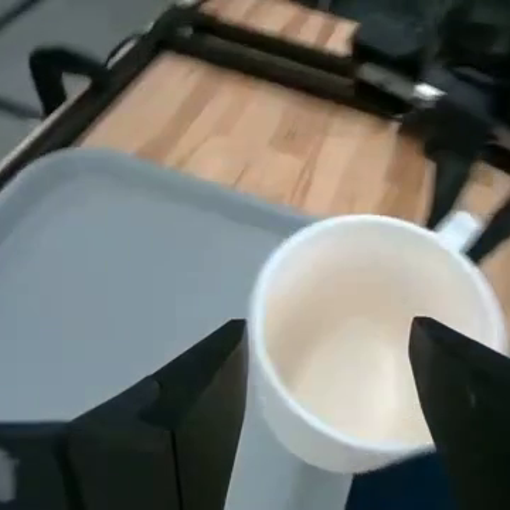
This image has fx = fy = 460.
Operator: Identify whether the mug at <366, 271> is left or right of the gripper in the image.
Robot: right
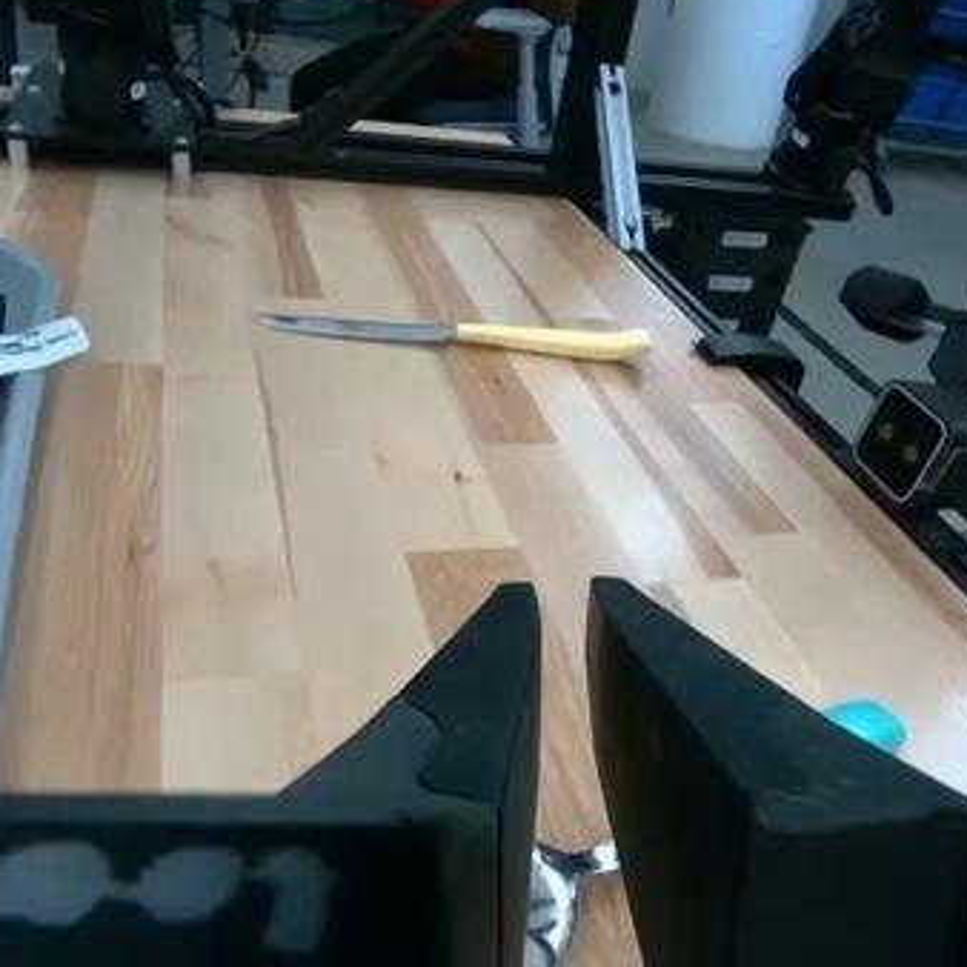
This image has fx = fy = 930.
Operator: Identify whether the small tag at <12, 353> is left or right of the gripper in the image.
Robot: left
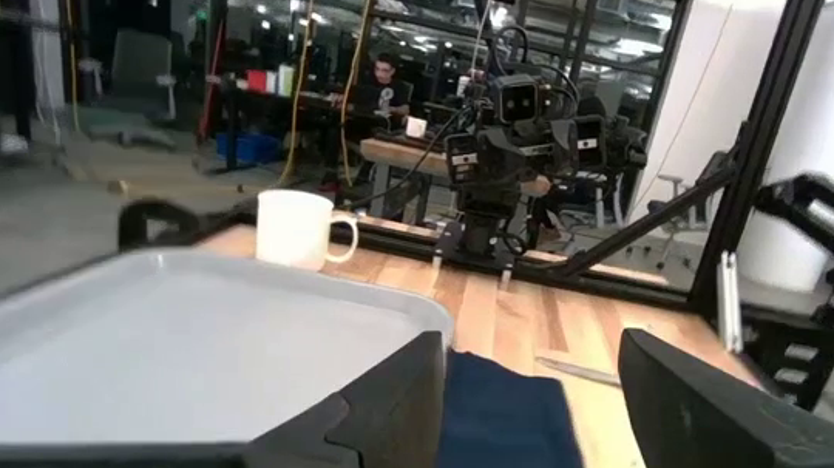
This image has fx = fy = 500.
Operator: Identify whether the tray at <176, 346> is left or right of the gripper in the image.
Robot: left
